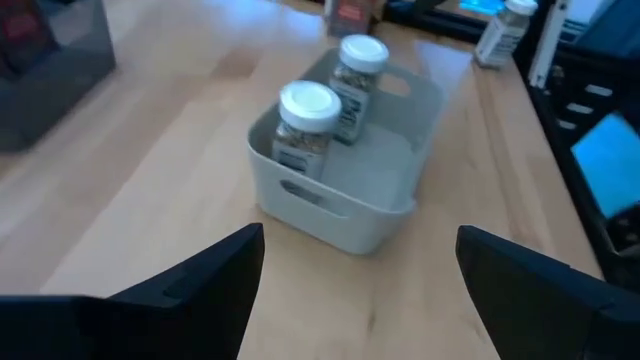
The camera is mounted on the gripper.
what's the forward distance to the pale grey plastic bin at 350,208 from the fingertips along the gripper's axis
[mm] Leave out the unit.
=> 118
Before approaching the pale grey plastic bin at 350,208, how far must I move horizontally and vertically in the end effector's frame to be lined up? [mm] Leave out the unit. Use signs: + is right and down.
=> (9, 42)
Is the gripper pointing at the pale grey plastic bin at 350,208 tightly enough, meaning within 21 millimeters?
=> no
